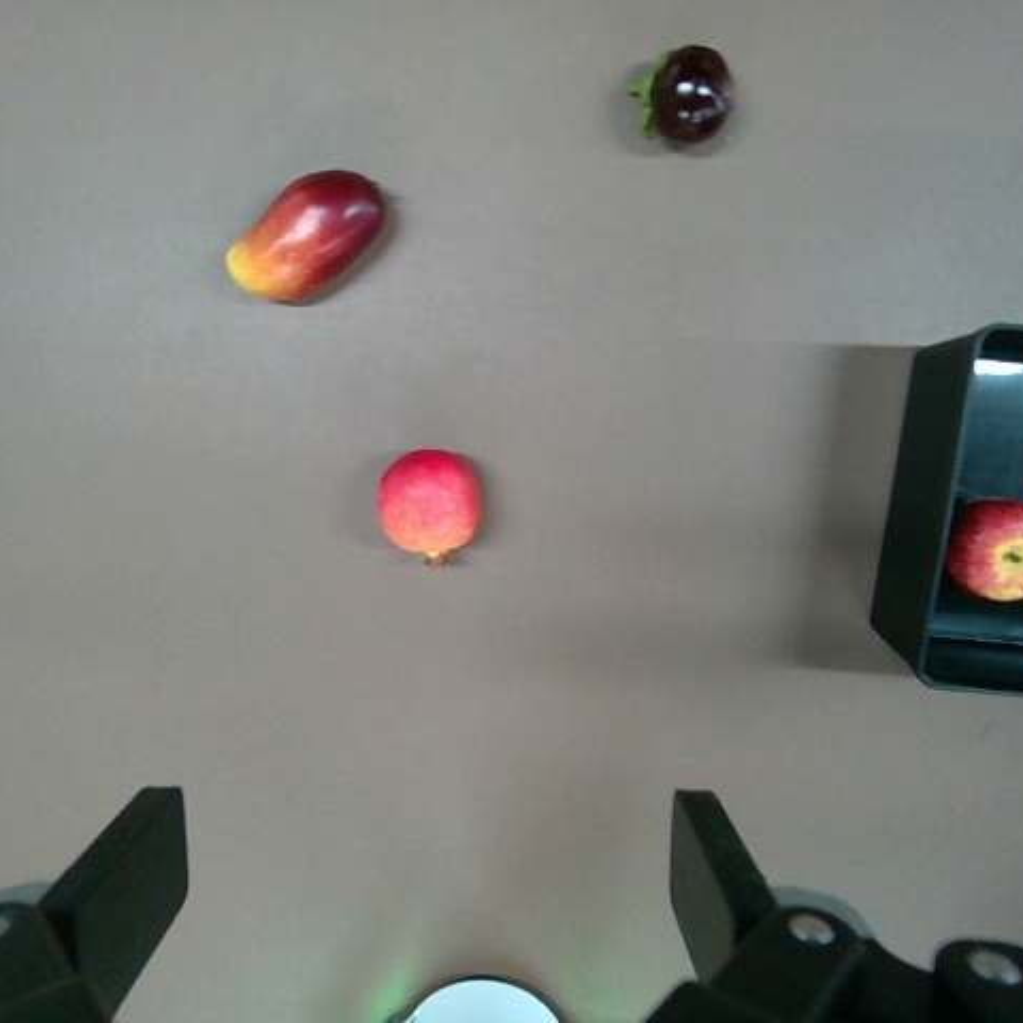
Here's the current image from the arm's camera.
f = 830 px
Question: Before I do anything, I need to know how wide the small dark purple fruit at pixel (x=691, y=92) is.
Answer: ~5.7 cm

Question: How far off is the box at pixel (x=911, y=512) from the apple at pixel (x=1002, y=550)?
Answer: ~6.3 cm

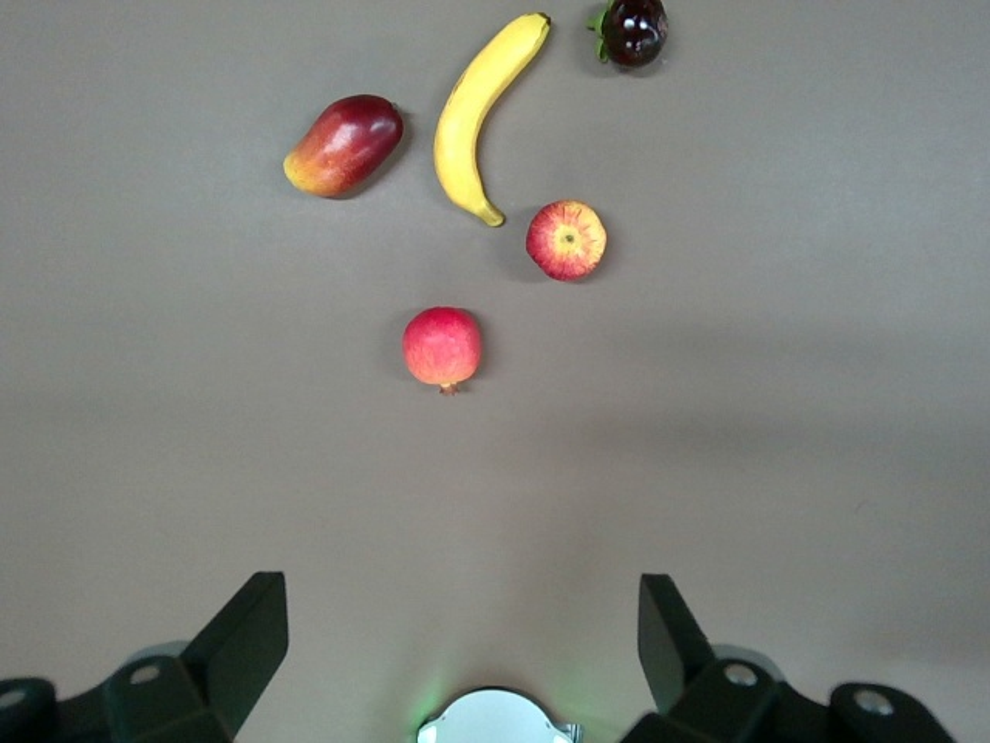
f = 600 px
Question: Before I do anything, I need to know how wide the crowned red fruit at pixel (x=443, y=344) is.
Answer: ~8.1 cm

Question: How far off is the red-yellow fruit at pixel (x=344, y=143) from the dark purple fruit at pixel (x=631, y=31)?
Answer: ~27.1 cm

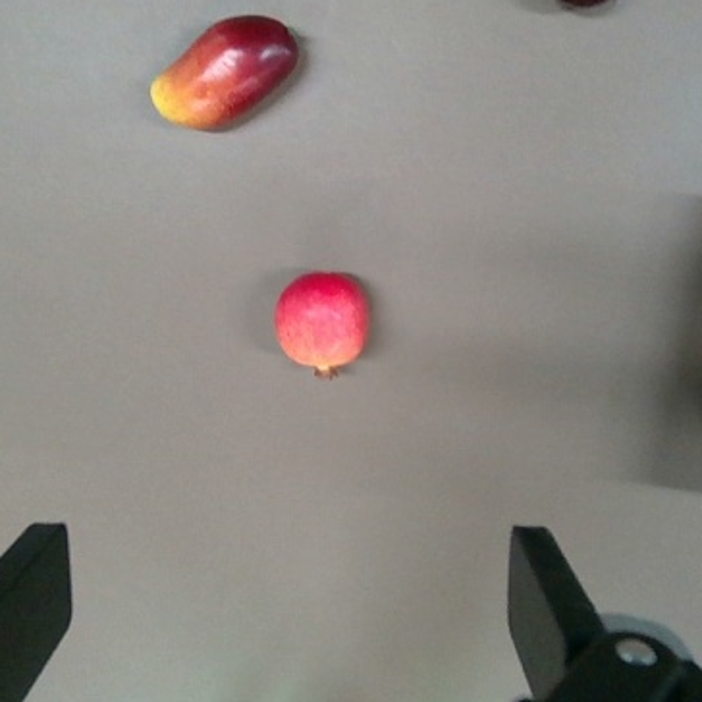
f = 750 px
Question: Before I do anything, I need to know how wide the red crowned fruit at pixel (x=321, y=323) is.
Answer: ~7.7 cm

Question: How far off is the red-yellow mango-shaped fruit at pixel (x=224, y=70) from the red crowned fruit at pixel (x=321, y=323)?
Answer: ~20.6 cm

